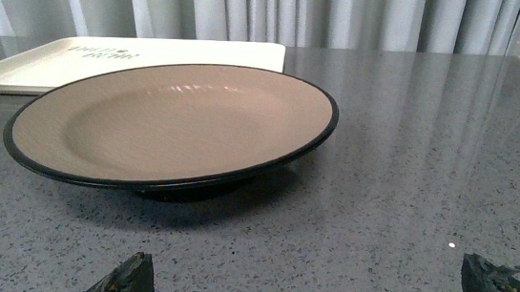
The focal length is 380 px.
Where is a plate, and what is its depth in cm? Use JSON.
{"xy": [174, 121], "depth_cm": 32.4}
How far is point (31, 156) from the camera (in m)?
0.206
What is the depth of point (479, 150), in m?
0.335
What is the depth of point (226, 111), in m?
0.335
